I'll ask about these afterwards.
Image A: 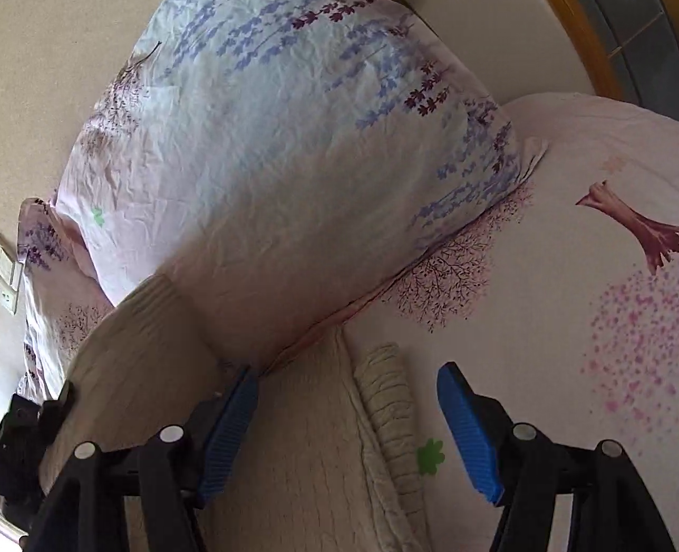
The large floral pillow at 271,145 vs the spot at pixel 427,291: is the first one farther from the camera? no
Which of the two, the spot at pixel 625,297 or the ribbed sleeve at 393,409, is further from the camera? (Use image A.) ribbed sleeve at 393,409
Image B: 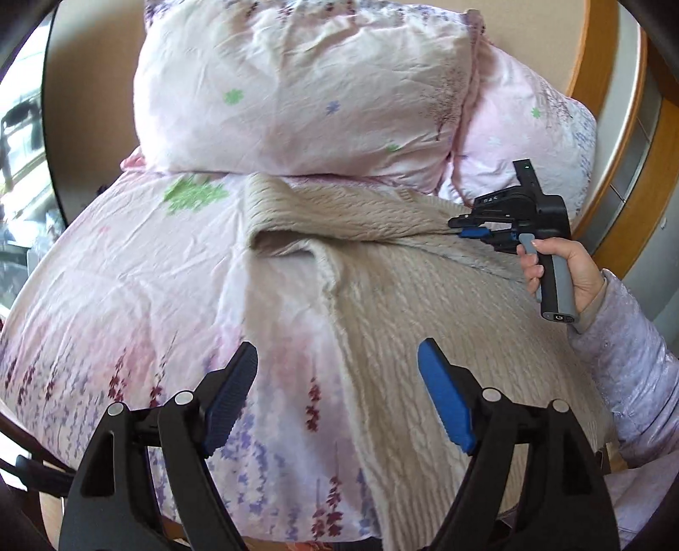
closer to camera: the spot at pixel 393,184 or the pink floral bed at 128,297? pink floral bed at 128,297
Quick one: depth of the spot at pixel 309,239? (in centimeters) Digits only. 26.2
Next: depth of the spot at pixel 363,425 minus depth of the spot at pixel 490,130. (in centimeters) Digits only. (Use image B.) -21.0
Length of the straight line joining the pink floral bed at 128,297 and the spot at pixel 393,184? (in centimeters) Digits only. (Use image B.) 42.1
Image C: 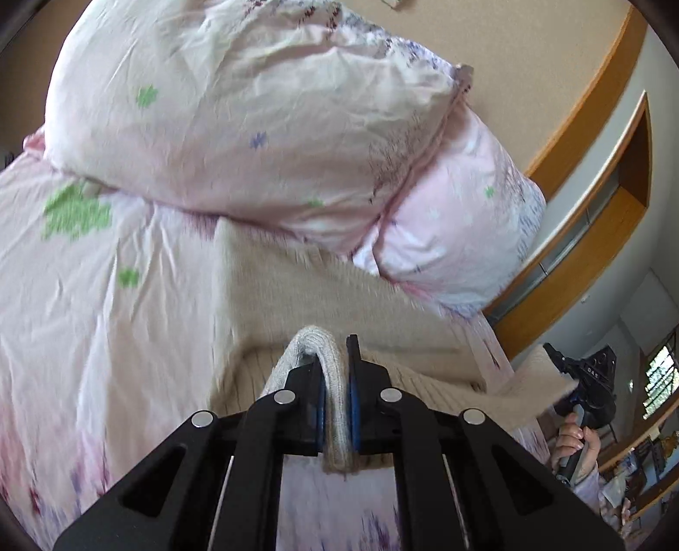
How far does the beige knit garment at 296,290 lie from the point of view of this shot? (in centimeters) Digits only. 30.6
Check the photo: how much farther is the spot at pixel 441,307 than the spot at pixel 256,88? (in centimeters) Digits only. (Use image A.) 4.9
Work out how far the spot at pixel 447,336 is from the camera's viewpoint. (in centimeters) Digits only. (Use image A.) 22.0
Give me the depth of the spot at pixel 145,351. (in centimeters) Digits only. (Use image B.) 15.7
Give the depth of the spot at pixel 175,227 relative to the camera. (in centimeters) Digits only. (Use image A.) 22.9
